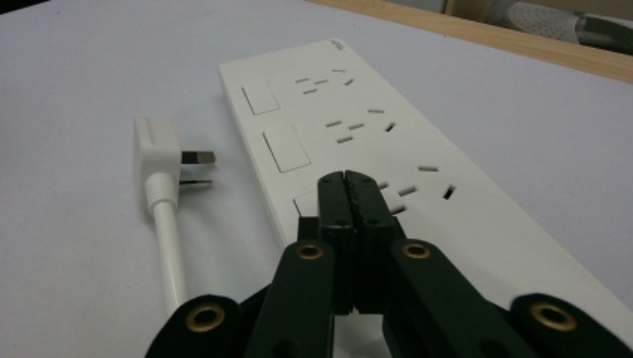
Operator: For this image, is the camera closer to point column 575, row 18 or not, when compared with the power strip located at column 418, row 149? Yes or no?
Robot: No
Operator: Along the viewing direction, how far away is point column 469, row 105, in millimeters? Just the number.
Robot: 203
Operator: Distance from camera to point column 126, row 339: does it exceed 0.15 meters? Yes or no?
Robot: No
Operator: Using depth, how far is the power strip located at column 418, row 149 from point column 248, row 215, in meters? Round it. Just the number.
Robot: 0.08
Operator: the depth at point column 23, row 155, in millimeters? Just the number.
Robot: 189
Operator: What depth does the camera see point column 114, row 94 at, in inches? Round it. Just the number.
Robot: 9
